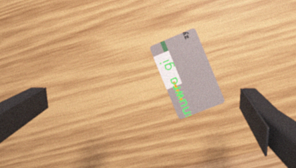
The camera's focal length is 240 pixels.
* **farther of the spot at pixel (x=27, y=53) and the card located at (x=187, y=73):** the spot at pixel (x=27, y=53)
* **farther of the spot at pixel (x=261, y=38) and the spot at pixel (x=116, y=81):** the spot at pixel (x=116, y=81)
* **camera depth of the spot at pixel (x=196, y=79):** 24.9 cm
